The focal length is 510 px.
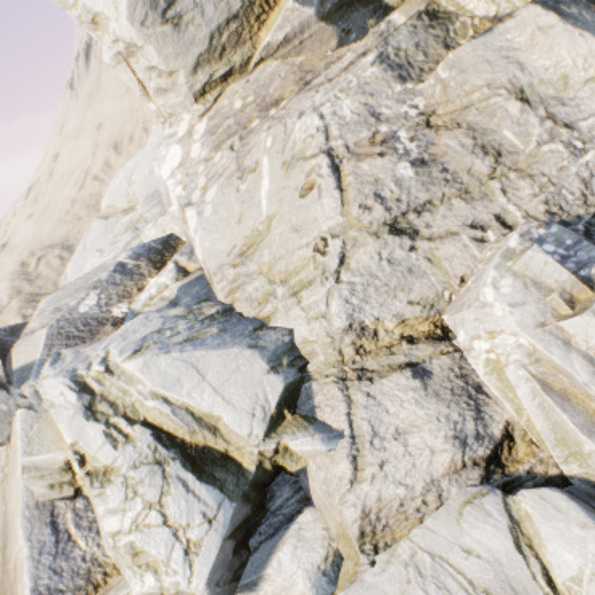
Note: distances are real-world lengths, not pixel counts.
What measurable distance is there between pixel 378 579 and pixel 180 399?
14.4 ft

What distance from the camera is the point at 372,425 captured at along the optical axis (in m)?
8.16

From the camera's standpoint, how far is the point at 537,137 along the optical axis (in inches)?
366

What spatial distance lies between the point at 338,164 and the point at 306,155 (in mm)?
869

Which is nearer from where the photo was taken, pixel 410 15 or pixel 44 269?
pixel 410 15

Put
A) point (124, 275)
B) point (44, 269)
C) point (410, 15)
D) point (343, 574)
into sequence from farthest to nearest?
point (44, 269), point (124, 275), point (410, 15), point (343, 574)

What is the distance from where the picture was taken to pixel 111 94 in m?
48.7

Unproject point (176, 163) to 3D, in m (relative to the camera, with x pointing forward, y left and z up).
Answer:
(14.27, 3.20, 3.55)

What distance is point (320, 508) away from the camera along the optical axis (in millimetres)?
8306

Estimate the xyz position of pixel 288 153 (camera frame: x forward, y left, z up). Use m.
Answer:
(11.41, 0.16, 3.09)

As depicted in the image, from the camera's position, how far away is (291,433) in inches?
336

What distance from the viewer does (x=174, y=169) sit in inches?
559

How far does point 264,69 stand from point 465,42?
509cm

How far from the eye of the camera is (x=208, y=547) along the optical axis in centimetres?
802

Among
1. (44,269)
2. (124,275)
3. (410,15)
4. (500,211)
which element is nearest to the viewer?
(500,211)

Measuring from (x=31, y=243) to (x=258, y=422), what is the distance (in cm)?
3613

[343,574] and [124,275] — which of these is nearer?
[343,574]

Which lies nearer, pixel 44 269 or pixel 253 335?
pixel 253 335

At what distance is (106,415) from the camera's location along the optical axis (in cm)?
945

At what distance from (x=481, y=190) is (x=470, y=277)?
69.6 inches

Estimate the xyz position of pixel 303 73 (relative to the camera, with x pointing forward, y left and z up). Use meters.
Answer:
(13.00, -0.18, 5.46)

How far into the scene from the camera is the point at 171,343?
9.90 metres

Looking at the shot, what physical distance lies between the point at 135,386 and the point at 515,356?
6.53m
